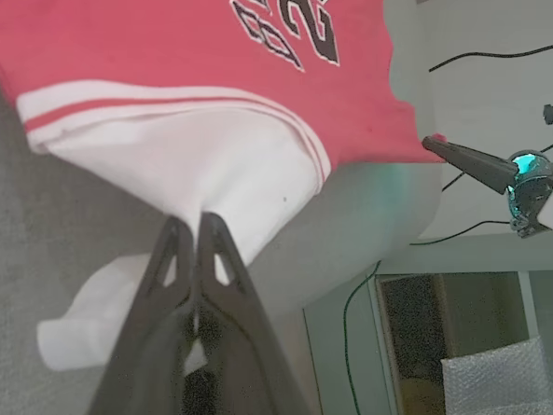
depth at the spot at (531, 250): 32.3 in.
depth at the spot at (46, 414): 6.4 in.
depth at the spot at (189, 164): 5.2 in.
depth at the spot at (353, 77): 14.8 in.
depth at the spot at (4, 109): 5.6 in.
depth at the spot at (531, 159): 16.8 in.
